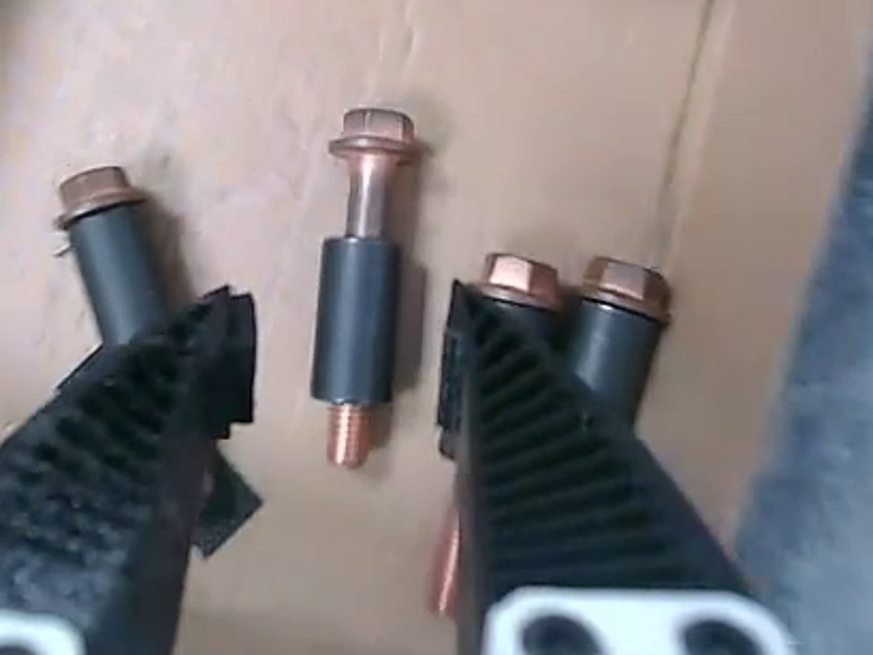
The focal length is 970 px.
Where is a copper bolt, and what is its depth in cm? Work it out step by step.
Position in the image: (351, 419)
Endpoints: (350, 404), (350, 466)
Size in the image = 466 − 404 = 62 px
True size ≈ 1.2 cm
Depth = focal length × true size ÷ size in the image = 970 × 1.2 ÷ 62 = 18.8 cm
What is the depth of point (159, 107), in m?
0.212
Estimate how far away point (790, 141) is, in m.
0.172
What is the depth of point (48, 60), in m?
0.215
